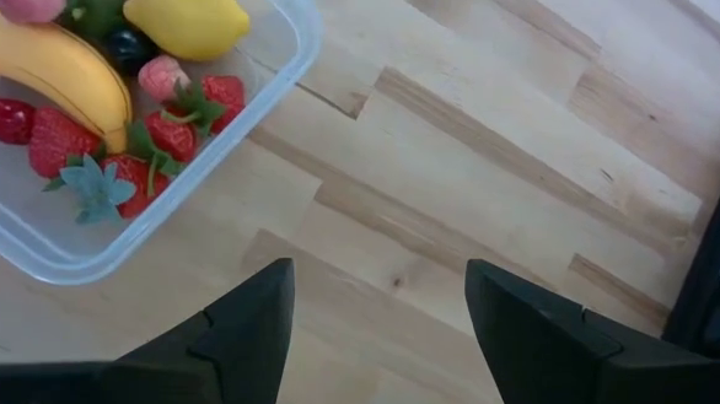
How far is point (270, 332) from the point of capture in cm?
8.0

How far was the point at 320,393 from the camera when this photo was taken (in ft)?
0.814

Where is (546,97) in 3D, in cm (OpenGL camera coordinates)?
(13.3, 7.4, -28.8)

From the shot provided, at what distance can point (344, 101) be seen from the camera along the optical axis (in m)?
0.257

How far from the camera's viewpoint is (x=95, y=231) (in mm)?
224

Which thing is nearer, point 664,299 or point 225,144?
point 225,144

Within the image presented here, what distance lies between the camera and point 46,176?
19.4 centimetres

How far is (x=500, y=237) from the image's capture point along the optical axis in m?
0.277

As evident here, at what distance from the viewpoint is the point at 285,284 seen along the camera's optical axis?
0.295ft

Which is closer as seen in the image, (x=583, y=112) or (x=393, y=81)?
(x=393, y=81)

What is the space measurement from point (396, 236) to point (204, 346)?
0.208m

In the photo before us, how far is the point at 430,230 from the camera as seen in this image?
0.875 ft

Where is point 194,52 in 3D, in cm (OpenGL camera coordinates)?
(-8.8, 8.0, -21.3)

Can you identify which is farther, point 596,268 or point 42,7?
point 596,268

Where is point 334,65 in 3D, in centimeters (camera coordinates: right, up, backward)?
(-1.6, 8.7, -25.6)

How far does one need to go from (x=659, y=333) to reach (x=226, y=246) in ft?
1.056

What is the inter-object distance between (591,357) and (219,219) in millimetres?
215

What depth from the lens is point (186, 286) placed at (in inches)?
9.21

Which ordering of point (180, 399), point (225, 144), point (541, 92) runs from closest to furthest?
point (180, 399) < point (225, 144) < point (541, 92)

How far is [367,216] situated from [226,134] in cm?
11.2

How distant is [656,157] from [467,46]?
0.172 meters

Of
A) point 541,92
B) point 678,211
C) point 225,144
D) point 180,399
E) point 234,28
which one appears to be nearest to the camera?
point 180,399

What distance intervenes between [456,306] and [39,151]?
9.93 inches
